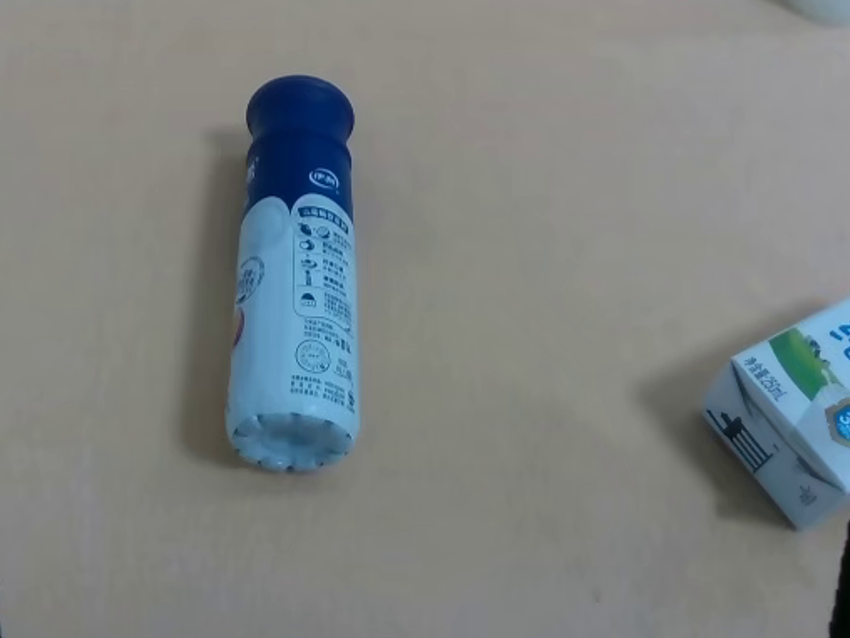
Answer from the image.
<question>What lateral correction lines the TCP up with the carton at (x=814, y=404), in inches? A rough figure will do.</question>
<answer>Right 6 inches.</answer>
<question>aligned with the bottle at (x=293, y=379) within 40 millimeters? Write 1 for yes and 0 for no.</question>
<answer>0</answer>
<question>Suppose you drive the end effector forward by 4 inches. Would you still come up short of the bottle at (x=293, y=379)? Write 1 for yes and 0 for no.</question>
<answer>1</answer>
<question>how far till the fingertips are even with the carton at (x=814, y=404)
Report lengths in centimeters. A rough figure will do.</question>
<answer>24 centimeters.</answer>
